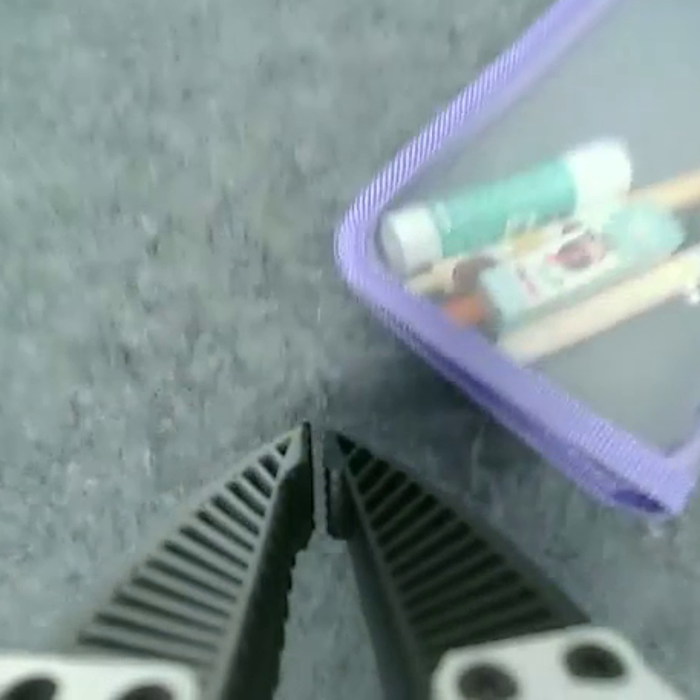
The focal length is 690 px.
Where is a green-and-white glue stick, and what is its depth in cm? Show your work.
Position in the image: (590, 175)
Endpoints: (382, 248), (629, 163)
Size in pixels = sqrt((629 - 382)^2 + (248 - 163)^2) = 261 px
True size ≈ 9.1 cm
Depth = focal length * true size / size in pixels = 690 * 9.1 / 261 = 24.1 cm
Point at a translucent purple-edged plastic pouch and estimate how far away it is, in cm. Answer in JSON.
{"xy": [587, 141], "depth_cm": 24.7}
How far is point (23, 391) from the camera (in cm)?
20.0
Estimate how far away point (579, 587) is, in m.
0.190
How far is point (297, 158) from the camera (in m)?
0.237
